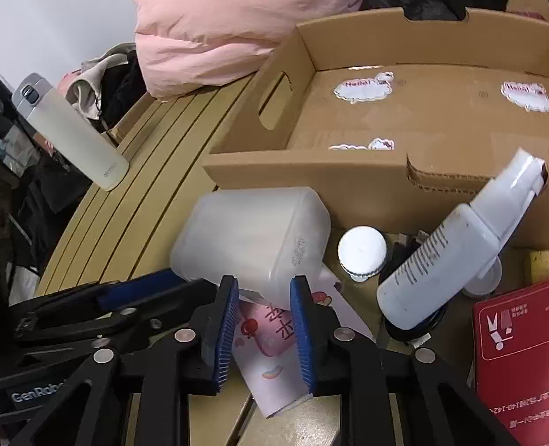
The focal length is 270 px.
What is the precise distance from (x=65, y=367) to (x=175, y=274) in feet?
0.314

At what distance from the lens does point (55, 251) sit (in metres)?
0.373

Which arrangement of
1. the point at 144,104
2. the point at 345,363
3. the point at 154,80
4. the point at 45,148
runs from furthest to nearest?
the point at 45,148
the point at 144,104
the point at 154,80
the point at 345,363

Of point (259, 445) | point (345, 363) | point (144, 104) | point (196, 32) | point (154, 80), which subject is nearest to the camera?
point (345, 363)

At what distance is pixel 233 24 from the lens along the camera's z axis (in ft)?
0.875

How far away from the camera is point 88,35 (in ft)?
2.911

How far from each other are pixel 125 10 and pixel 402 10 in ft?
3.807

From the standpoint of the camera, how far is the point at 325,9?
244 mm

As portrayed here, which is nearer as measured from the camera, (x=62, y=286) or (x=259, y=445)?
(x=259, y=445)

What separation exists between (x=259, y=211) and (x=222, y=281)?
0.156 feet

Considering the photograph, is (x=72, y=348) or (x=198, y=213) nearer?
(x=72, y=348)

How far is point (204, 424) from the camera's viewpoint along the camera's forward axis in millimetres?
140

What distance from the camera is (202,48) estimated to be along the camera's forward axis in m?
0.312

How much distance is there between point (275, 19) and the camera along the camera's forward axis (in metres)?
0.255

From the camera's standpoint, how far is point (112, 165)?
348 millimetres

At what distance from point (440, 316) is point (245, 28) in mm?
346

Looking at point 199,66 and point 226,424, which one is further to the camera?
point 199,66

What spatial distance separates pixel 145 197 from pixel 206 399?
0.799 ft

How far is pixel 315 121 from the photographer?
0.782 feet

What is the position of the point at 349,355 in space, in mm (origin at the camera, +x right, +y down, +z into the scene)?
(22, 39, 71)

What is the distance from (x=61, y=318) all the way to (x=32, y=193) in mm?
798

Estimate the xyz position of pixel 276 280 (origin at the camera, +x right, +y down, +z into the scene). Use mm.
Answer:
(1, 26, 121)

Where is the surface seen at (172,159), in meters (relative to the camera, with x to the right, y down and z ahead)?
(-0.130, -0.080, 0.323)
